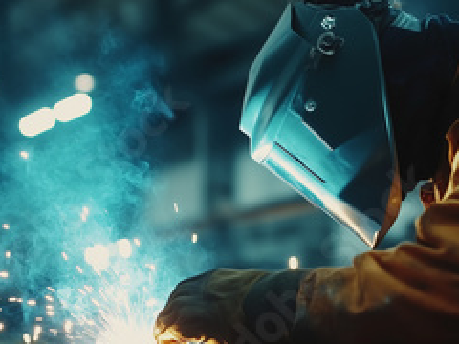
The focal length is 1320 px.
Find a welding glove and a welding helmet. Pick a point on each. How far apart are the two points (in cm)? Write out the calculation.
Welding glove: at (234, 312), depth ~ 133.4 cm
Welding helmet: at (335, 104), depth ~ 153.0 cm
Difference in the image plane ~ 25.1 cm
Depth difference = 153.0 - 133.4 = 19.6 cm
Straight-line distance = sqrt(difference in the image plane**2 + depth difference**2) = sqrt(25.1**2 + 19.6**2) = 31.8 cm
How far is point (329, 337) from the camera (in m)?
1.238
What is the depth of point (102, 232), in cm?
211.2
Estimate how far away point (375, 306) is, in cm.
120.8
